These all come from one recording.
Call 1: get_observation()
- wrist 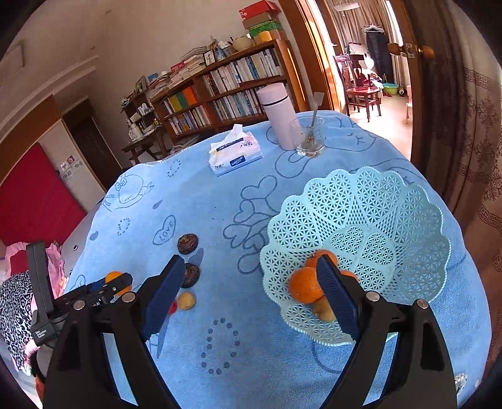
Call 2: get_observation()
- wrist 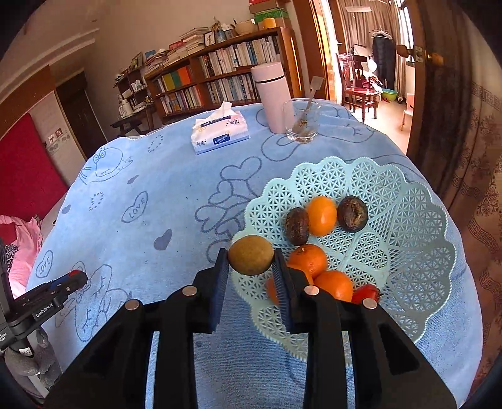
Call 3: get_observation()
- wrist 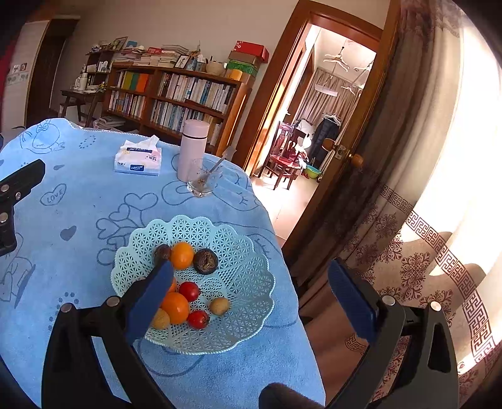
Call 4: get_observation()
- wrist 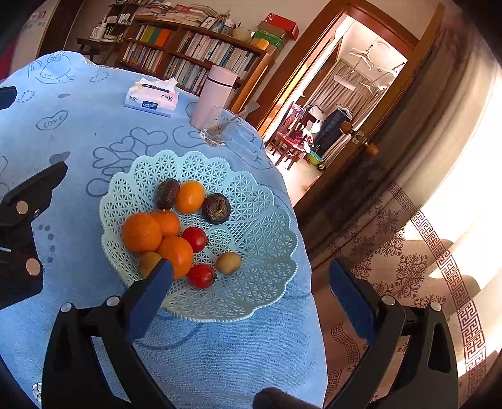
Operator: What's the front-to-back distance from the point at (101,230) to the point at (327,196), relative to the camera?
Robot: From the viewpoint, the point at (327,196) is farther than the point at (101,230) by approximately 34.7 inches.
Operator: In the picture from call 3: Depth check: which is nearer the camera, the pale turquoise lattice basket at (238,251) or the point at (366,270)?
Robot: Measured from the camera, the closer of the pale turquoise lattice basket at (238,251) and the point at (366,270) is the pale turquoise lattice basket at (238,251).
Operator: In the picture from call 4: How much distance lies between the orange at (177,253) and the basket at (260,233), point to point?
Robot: A straight line from the orange at (177,253) to the basket at (260,233) would be 4.7 inches long.
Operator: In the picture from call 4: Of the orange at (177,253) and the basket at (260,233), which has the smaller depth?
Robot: In the depth comparison of the orange at (177,253) and the basket at (260,233), the closer one is the orange.
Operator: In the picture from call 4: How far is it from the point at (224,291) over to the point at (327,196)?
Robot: distance from the point at (224,291) to the point at (327,196) is roughly 39.1 inches
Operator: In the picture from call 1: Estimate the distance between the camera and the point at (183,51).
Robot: The photo places the point at (183,51) at a depth of 52.3 inches.
